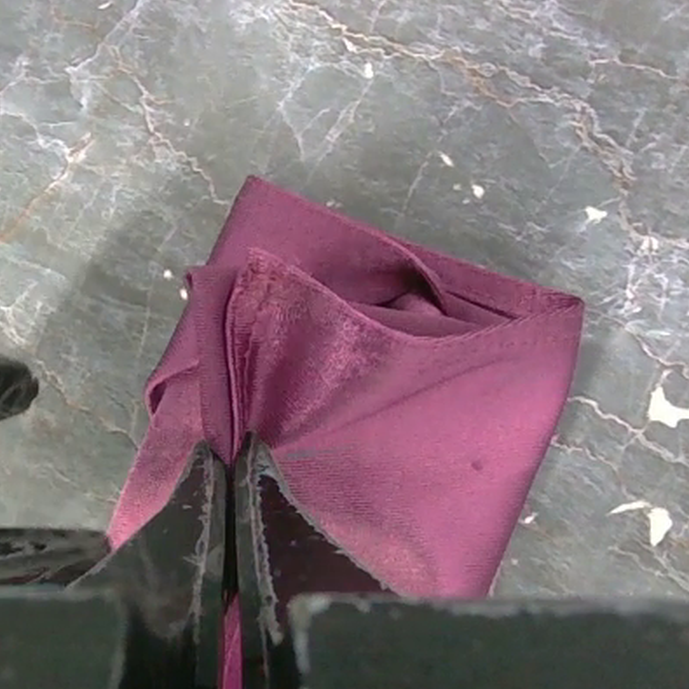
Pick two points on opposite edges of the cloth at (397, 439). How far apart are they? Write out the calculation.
Actual size ~ 8.8 cm
Endpoints: (165, 354), (528, 488)
Size in the image = sqrt((528 - 165)**2 + (488 - 354)**2) = 387 px
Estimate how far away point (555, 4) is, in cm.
17.2
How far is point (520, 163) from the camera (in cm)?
17.4
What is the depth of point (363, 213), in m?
0.18
